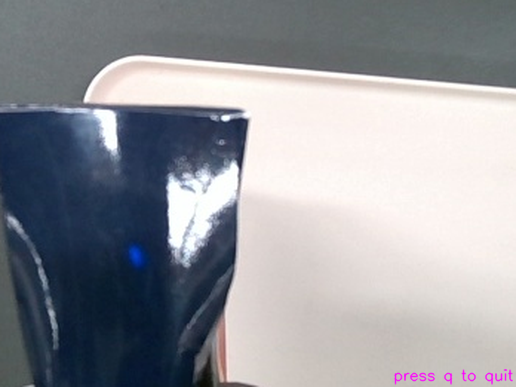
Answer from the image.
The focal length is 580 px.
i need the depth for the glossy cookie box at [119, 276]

It's about 8.1 centimetres away.

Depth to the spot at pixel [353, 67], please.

The camera is 32.7 centimetres from the spot at pixel [353, 67].

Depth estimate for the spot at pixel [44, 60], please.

The depth is 31.0 centimetres.

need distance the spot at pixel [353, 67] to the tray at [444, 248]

They're about 11.2 centimetres apart.

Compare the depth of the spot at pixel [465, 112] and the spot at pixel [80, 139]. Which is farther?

The spot at pixel [465, 112] is more distant.

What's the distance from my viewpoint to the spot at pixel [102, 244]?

I'd say 7.9 centimetres.

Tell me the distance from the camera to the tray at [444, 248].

About 33.7 centimetres from the camera.

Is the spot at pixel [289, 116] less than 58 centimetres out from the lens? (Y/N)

Y.

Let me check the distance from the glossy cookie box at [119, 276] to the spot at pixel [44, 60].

It comes to 26.5 centimetres.

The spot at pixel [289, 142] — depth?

Somewhere near 32.4 centimetres.

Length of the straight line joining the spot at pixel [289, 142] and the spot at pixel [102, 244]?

My estimate is 25.0 centimetres.

